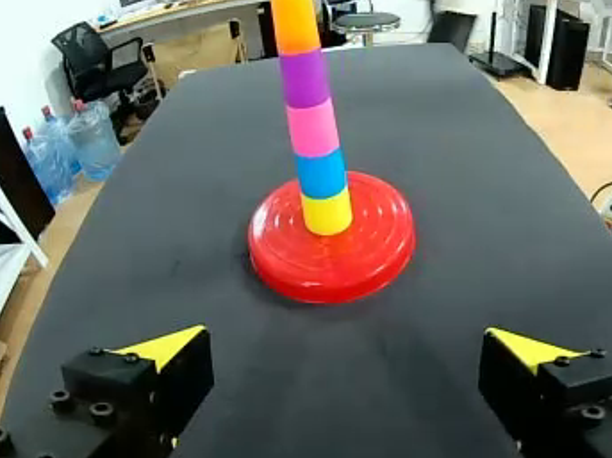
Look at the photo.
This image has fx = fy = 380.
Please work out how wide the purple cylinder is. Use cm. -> 3.4
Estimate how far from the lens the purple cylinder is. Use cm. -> 27.1
